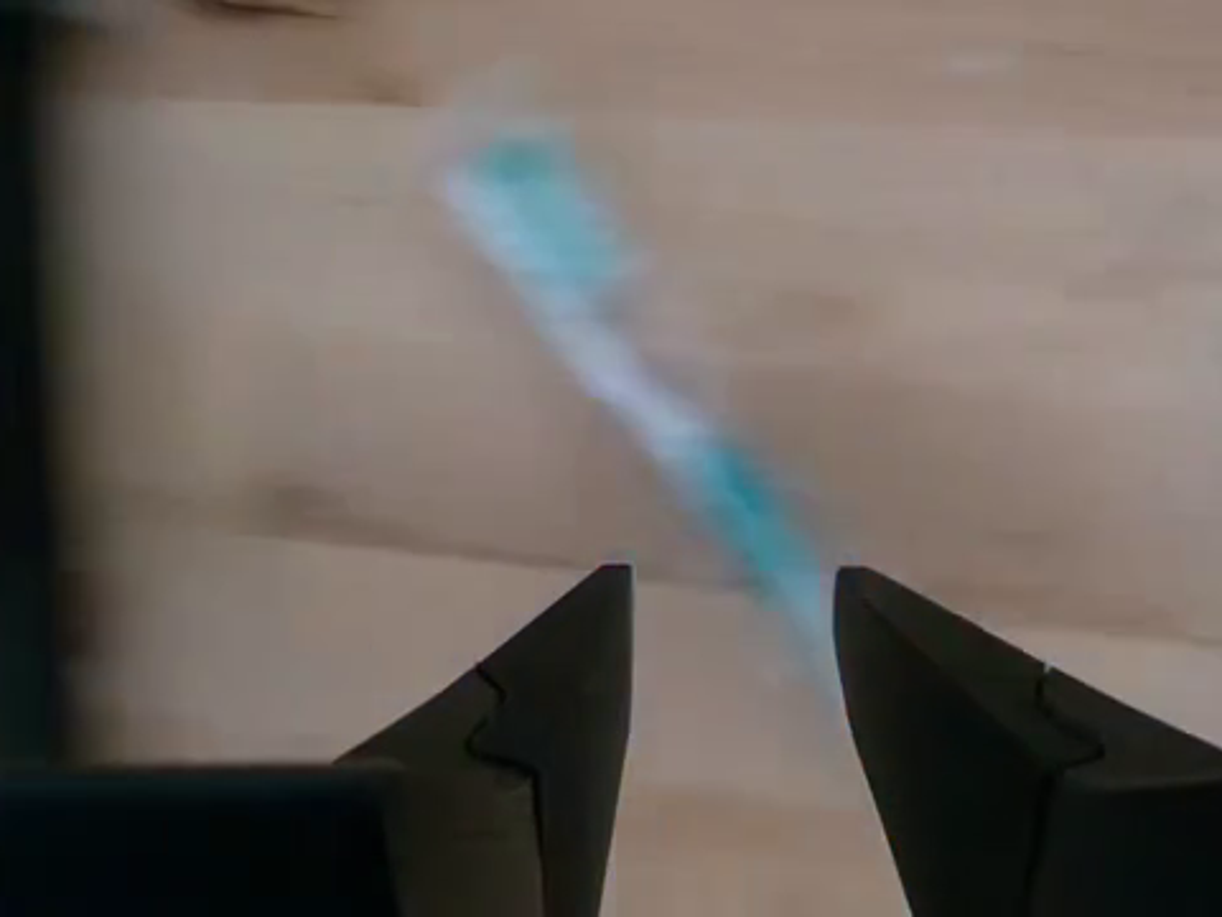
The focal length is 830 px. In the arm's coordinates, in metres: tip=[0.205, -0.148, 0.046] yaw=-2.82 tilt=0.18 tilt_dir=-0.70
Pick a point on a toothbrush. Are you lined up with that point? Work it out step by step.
Toothbrush: at (645, 419)
Going straight down, the gripper lands at: (743, 503)
Offset right in the image ≈ -0.021 m
Offset up in the image ≈ 0.017 m
Image right, in the arm's axes = (cos(yaw), sin(yaw)) = (cos(-2.82), sin(-2.82)) = (-0.949, -0.316)
Image up, in the arm's axes = (-sin(yaw), cos(yaw)) = (0.316, -0.949)
Move = offset right × image right + offset up × image up = -0.021 × (-0.949, -0.316) + 0.017 × (0.316, -0.949) = (0.025, -0.009) m
Goal = tip + move = (0.205, -0.148) + (0.025, -0.009) = (0.230, -0.157) m
Distance to move = √(0.025² + (-0.009)²) = 0.027 m
Lined up (within 0.02 m)? 0.027 ≥ 0.02, so no
